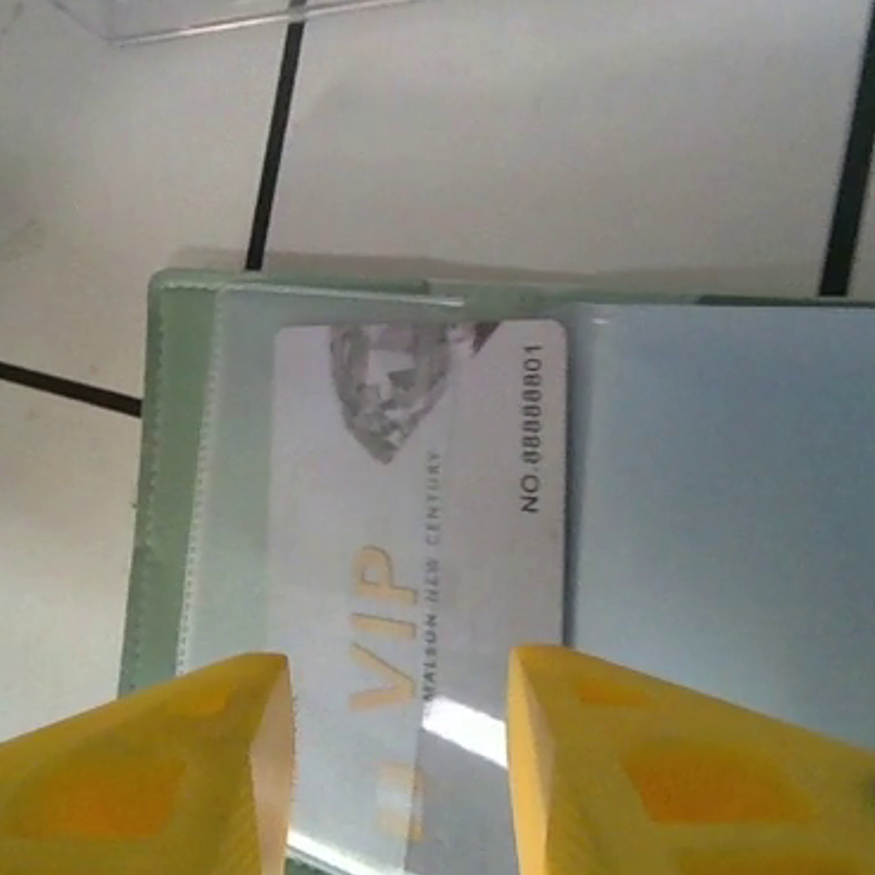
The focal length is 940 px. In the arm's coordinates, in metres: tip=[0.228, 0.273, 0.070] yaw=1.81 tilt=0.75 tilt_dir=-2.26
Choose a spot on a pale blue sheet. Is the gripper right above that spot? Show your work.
Pale blue sheet: at (781, 533)
Where the gripper would land: (559, 623)
Gap right in the picture ~ 0.030 m
Gap up in the picture ~ 0.013 m
Picture right, in the arm's axes = (cos(yaw), sin(yaw)) = (cos(1.81), sin(1.81)) = (-0.237, 0.972)
Picture up, in the arm's axes = (-sin(yaw), cos(yaw)) = (-0.972, -0.237)
Move = gap right * picture right + gap up * picture up = 0.030 * (-0.237, 0.972) + 0.013 * (-0.972, -0.237) = (-0.020, 0.026) m
New position = tip + move = (0.228, 0.273) + (-0.020, 0.026) = (0.208, 0.299) m
Distance to move = sqrt((-0.020)**2 + 0.026**2) = 0.033 m
Lined up (within 0.02 m)? 0.033 >= 0.02, so no
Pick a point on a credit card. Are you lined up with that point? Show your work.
Credit card: at (417, 488)
Where the gripper would land: (559, 623)
Gap right in the picture ~ -0.024 m
Gap up in the picture ~ 0.019 m
Picture right, in the arm's axes = (cos(yaw), sin(yaw)) = (cos(1.81), sin(1.81)) = (-0.237, 0.972)
Picture up, in the arm's axes = (-sin(yaw), cos(yaw)) = (-0.972, -0.237)
Move = gap right * picture right + gap up * picture up = -0.024 * (-0.237, 0.972) + 0.019 * (-0.972, -0.237) = (-0.013, -0.028) m
New position = tip + move = (0.228, 0.273) + (-0.013, -0.028) = (0.215, 0.245) m
Distance to move = sqrt((-0.013)**2 + (-0.028)**2) = 0.031 m
Lined up (within 0.02 m)? 0.031 >= 0.02, so no
